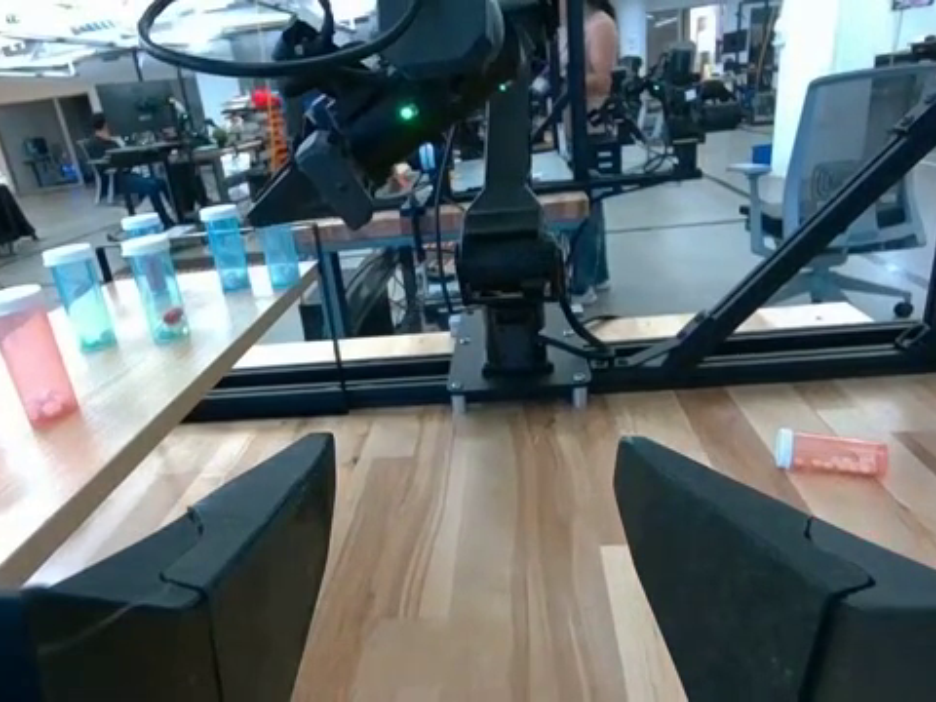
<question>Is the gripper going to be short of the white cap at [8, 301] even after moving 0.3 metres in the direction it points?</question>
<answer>No</answer>
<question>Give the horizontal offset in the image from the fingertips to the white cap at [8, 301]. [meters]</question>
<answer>left by 0.194</answer>
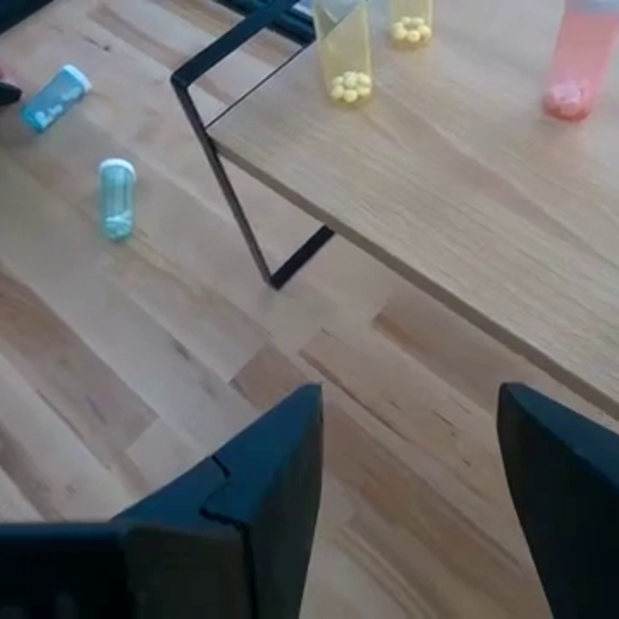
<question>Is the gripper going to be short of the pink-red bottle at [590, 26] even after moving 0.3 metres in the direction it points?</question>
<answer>No</answer>
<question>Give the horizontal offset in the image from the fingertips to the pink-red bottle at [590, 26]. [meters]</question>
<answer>right by 0.077</answer>
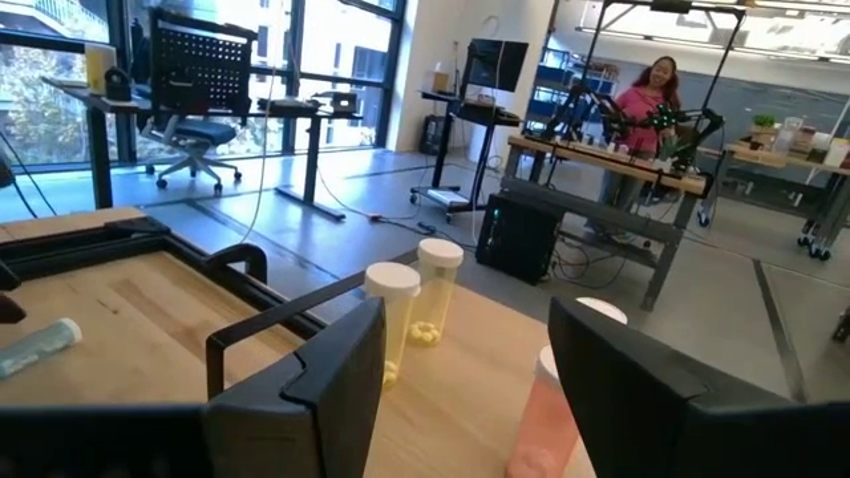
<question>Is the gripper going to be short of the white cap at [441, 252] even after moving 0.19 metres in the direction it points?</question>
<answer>No</answer>
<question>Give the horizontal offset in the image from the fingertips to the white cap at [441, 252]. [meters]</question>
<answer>left by 0.006</answer>
